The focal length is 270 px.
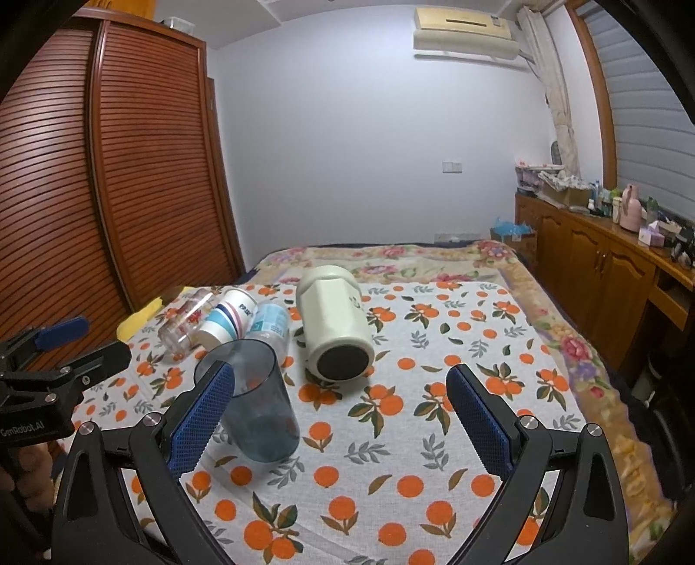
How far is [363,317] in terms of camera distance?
0.974ft

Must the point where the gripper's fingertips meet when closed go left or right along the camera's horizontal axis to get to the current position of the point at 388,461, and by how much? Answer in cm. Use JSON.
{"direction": "right", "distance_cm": 3.9}

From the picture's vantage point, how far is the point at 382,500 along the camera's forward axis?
0.518 ft

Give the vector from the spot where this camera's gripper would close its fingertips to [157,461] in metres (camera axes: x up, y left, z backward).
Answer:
(-0.009, 0.049, 0.083)

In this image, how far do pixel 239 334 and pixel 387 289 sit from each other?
10.40 inches

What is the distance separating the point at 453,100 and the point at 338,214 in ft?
4.657

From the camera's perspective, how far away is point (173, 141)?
2.935ft

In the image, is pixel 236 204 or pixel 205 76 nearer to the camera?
pixel 205 76

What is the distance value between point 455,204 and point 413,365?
6.864ft

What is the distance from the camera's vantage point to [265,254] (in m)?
2.520

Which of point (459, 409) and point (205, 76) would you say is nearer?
point (459, 409)

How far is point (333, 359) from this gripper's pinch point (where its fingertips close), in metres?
0.138

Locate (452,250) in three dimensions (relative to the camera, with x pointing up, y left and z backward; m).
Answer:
(0.199, -0.603, -1.344)

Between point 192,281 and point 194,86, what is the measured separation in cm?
102.4

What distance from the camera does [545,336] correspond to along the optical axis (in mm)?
636

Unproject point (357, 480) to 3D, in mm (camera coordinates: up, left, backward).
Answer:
(-158, -14, -177)

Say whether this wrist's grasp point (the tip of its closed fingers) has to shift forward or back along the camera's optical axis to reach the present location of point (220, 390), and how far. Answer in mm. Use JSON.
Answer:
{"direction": "back", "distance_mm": 33}

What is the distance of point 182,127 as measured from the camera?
92.9cm

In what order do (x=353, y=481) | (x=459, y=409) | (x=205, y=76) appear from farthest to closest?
(x=205, y=76) > (x=353, y=481) > (x=459, y=409)

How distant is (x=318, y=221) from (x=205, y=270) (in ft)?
4.260

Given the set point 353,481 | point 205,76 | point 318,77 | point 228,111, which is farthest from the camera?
point 228,111

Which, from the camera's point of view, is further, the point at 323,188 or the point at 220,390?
the point at 323,188

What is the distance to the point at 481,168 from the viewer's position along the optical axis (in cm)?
184.0

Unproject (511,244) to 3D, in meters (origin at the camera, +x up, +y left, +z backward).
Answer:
(0.312, -1.207, -1.604)

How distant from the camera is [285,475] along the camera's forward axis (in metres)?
0.185

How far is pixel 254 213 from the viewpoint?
2.341 metres

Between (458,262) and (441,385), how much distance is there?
1077mm
